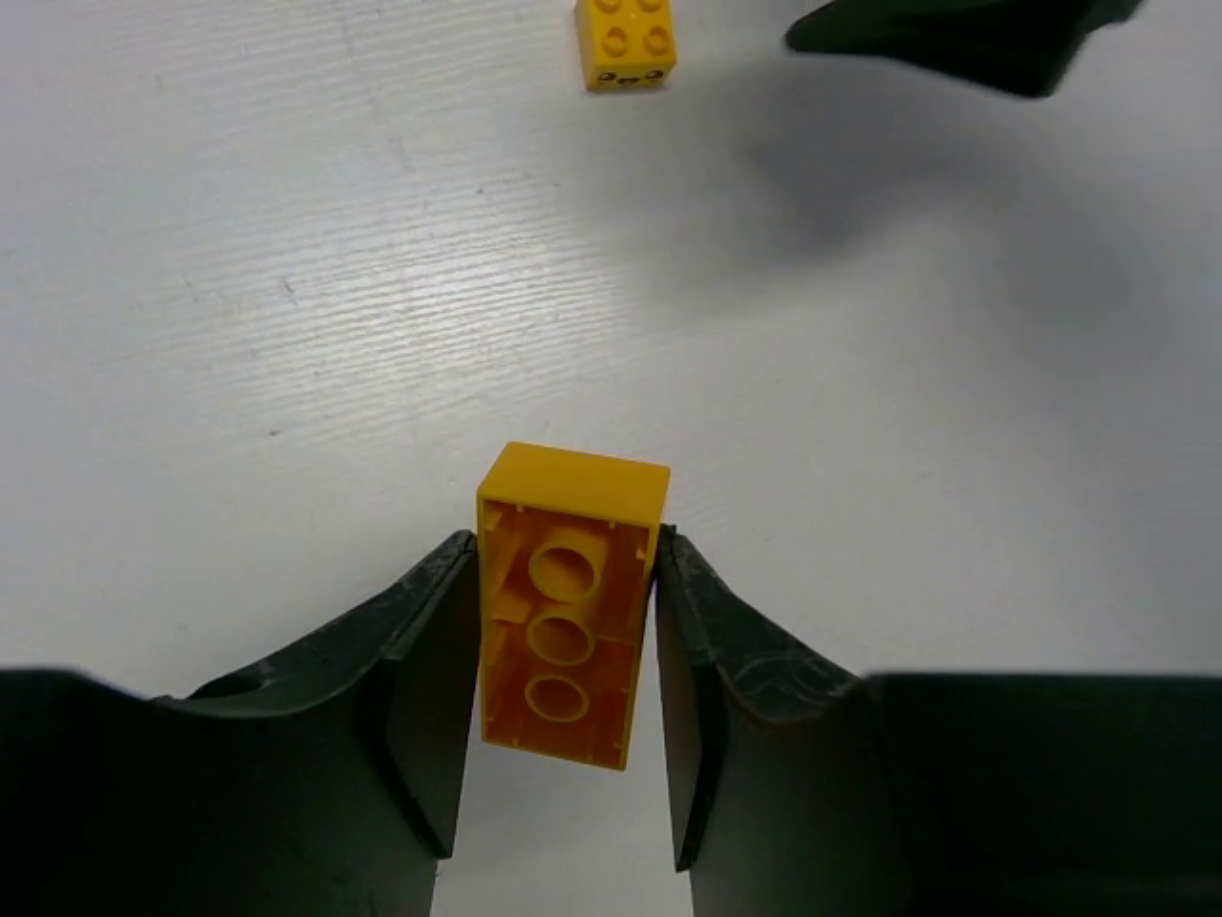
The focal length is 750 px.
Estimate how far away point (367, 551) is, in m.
0.274
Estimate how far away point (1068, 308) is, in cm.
34.3
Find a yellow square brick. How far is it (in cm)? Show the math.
Pixel: (625, 37)
Edge pixels: (581, 46), (673, 40)
Apparent size = sqrt((673 - 581)^2 + (46 - 40)^2) = 92 px
Actual size: about 3.4 cm
Distance = focal length * actual size / apparent size = 750 * 3.4 / 92 = 27.7 cm
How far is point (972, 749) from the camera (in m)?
0.032
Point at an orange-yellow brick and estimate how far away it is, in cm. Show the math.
Pixel: (569, 520)
Edge pixels: (482, 592), (644, 617)
Apparent size = sqrt((644 - 482)^2 + (617 - 592)^2) = 164 px
Actual size: about 3.0 cm
Distance = focal length * actual size / apparent size = 750 * 3.0 / 164 = 13.7 cm
